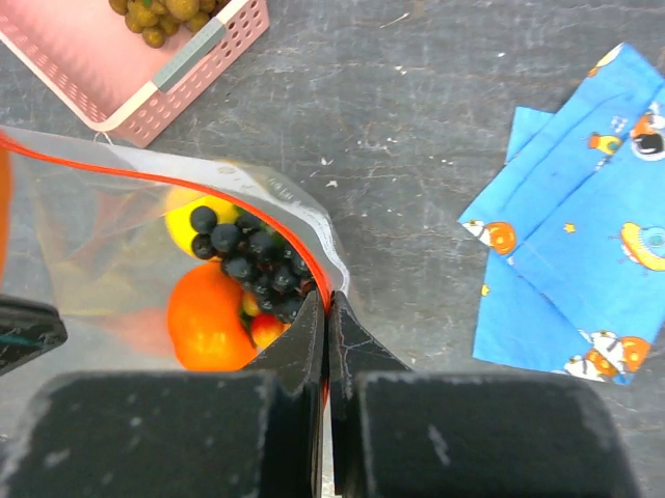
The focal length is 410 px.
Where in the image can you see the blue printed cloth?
(582, 249)

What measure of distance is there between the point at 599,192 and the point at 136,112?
44.5 cm

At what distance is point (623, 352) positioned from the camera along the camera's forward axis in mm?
395

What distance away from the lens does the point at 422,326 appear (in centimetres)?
40.9

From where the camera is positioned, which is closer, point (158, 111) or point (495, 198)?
point (158, 111)

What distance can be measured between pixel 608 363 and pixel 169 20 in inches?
21.86

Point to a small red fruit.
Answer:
[266,328]

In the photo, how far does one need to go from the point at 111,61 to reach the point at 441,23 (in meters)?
0.354

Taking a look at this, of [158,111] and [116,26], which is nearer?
[158,111]

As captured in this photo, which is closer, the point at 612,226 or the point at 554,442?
the point at 554,442

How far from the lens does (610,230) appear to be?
404 millimetres

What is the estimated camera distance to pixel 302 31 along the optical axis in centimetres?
43.2

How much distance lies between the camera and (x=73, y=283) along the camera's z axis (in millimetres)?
420

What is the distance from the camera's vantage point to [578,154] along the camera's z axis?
16.02 inches

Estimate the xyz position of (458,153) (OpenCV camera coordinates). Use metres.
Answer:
(0.132, -0.102, 0.422)

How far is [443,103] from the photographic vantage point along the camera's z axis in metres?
0.426

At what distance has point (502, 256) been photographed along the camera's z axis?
0.408 meters

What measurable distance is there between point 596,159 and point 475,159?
11.8 centimetres

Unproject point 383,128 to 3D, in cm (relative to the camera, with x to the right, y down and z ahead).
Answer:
(5.4, -12.8, 42.4)

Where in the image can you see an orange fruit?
(208, 316)
